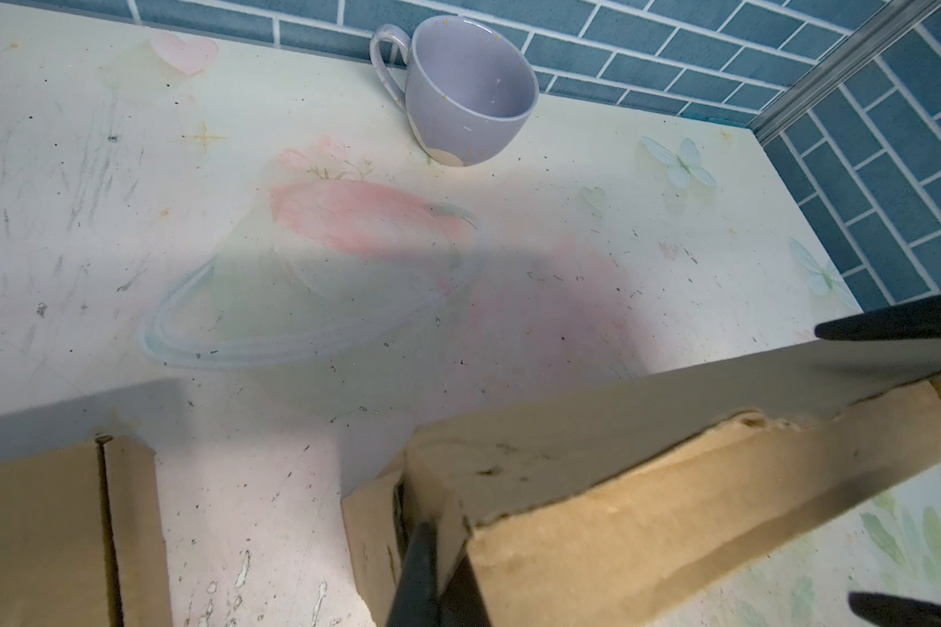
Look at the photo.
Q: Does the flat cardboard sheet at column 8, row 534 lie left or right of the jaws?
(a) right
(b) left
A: b
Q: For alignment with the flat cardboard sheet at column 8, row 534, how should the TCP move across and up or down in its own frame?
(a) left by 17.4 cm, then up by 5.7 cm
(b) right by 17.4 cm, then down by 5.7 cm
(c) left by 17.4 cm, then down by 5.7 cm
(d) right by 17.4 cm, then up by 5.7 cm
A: c
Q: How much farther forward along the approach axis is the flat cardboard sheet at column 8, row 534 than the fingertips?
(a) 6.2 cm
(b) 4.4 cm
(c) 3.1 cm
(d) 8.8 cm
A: b
